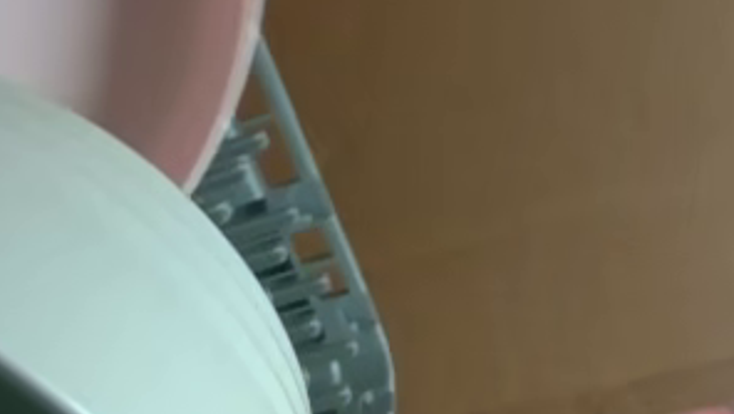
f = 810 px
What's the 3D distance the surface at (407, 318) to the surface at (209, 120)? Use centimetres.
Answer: roughly 58.2 centimetres
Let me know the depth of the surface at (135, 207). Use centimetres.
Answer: It's about 8.5 centimetres away.
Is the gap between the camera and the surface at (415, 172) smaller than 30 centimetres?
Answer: Nope.
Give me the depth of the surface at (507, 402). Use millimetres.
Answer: Roughly 748 millimetres from the viewpoint.
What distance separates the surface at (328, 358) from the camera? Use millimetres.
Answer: I'd say 600 millimetres.
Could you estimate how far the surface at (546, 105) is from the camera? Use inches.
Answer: Around 25.4 inches.
